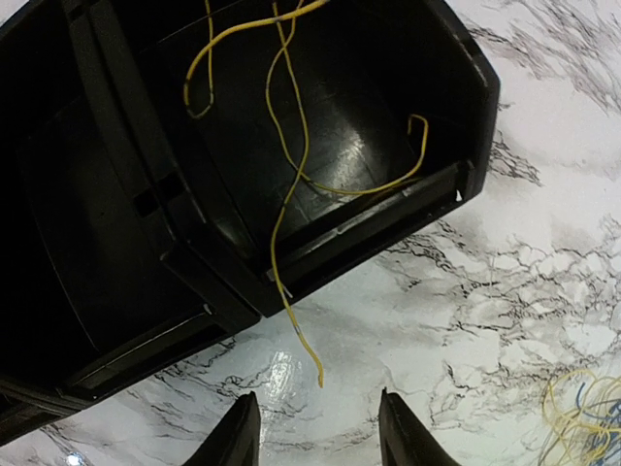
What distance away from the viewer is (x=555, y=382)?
188mm

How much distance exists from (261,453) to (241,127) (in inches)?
7.52

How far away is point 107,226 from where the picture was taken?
0.159 meters

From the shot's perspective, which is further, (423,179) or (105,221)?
(105,221)

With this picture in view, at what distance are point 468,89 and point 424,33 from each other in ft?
0.092

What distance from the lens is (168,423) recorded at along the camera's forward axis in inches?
6.55

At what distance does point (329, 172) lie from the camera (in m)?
0.166

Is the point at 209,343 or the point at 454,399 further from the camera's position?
the point at 454,399

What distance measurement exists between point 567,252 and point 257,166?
0.702 ft

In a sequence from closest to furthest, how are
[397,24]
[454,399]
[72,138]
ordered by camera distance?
[397,24] → [72,138] → [454,399]

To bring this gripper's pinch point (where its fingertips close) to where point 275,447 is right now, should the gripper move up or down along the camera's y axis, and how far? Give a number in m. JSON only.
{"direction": "down", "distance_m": 0.073}

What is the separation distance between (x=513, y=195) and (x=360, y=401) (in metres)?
0.157

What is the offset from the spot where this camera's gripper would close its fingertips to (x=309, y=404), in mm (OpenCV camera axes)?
(-5, 42, 80)

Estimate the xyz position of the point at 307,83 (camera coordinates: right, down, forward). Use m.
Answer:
(-0.005, -0.084, 0.164)

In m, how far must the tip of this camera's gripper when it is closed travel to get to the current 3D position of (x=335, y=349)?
0.081

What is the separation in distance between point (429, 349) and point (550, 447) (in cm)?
17.5

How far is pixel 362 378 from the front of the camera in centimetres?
17.5

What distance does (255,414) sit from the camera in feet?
0.296

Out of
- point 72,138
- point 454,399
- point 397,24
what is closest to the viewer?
point 397,24

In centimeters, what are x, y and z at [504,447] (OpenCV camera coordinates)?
(14.2, 15.7, 18.6)

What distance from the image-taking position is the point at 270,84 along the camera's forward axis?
0.163 m

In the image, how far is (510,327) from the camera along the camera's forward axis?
18.2cm

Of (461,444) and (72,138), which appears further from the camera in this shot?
(461,444)

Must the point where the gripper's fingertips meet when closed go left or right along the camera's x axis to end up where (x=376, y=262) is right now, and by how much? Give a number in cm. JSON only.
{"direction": "right", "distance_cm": 3.1}

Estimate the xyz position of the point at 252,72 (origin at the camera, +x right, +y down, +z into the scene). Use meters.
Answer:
(-0.035, -0.092, 0.162)

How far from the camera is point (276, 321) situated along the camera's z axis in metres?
0.170

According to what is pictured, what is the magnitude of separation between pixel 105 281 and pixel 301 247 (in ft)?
0.396
